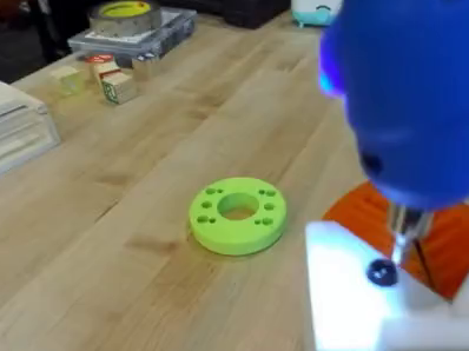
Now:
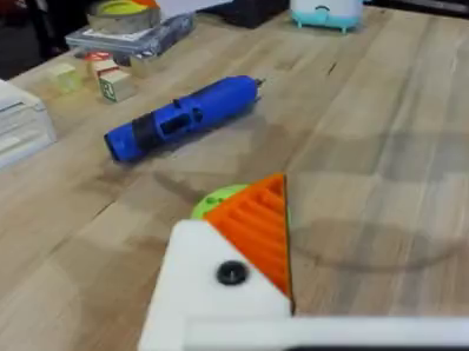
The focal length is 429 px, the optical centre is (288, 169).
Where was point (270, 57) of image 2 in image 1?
[271, 57]
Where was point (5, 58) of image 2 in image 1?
[9, 61]
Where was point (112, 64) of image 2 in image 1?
[114, 66]
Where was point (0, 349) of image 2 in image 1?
[5, 350]
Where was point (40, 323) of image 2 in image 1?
[45, 324]
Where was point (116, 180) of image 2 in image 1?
[118, 182]
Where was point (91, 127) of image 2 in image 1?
[94, 130]
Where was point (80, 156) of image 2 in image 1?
[83, 158]
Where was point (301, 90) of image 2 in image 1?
[302, 90]
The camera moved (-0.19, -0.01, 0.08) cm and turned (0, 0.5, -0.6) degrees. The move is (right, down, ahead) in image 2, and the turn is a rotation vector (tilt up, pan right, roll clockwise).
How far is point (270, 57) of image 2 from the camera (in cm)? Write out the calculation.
Match in image 1: (271, 57)
Lens distortion: small
With the camera's turn undone = (271, 57) rotated by (0, -0.5, 0.6) degrees = (268, 57)
Shift in x = 268 − 270 = -2 px, too small to triangulate
Estimated depth ≈ 69.9 cm
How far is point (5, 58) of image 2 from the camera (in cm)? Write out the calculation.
Match in image 1: (9, 61)
Lens distortion: small
With the camera's turn undone = (9, 61) rotated by (0, -0.5, 0.6) degrees = (5, 57)
Shift in y = 57 − 58 = -1 px, too small to triangulate
Estimated depth ≈ 274.8 cm
